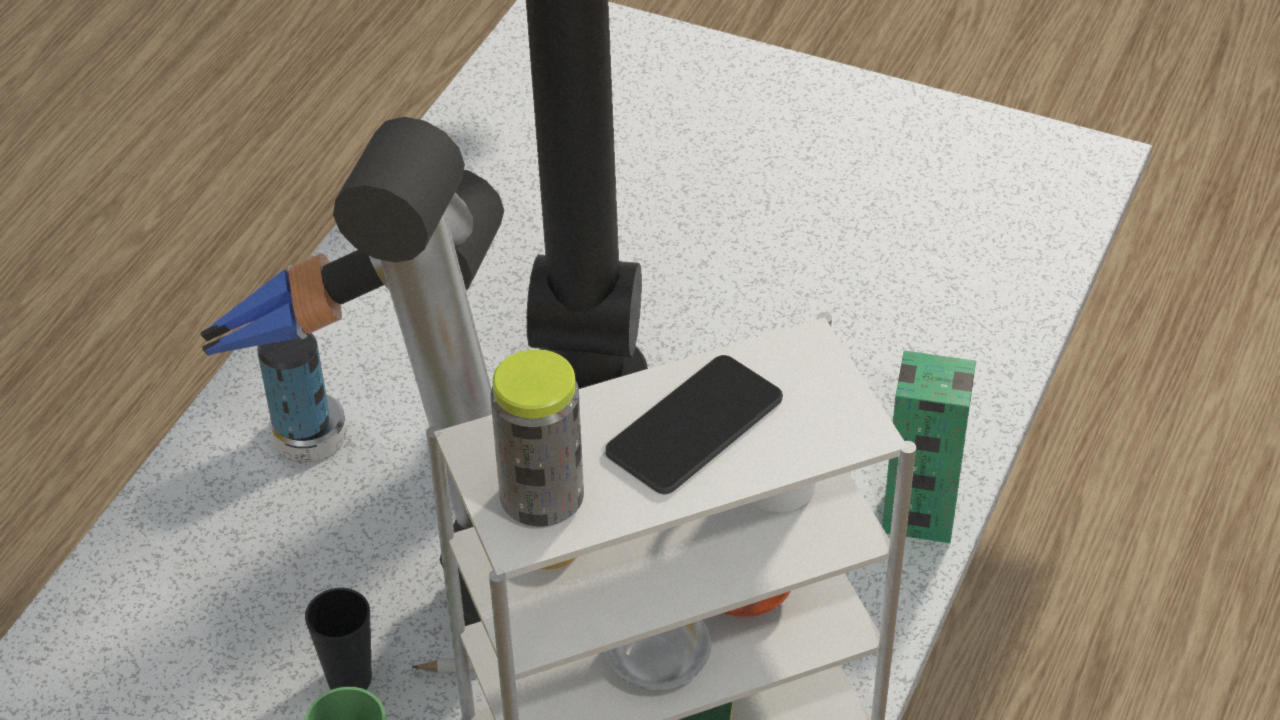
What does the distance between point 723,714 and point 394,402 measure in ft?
1.958

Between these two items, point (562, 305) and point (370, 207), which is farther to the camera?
point (562, 305)

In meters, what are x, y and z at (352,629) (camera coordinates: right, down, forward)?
(-0.297, 0.278, 2.261)

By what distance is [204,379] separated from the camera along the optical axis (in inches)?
139.32

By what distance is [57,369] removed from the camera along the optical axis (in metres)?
3.559

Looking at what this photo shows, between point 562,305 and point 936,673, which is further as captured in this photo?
point 936,673

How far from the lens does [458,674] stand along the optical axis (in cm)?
218.2

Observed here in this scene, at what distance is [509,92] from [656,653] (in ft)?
3.530

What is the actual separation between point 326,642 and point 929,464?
0.654 metres

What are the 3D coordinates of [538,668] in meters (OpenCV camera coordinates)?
(-0.089, 0.272, 1.931)

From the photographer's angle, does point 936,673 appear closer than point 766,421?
No

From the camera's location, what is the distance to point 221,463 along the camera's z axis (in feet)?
8.183

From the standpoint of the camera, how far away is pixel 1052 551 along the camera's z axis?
3267 millimetres

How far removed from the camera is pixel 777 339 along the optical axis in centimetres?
200.5

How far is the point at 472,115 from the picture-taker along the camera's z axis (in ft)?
9.573

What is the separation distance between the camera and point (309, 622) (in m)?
2.204

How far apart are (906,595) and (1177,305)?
1452 mm
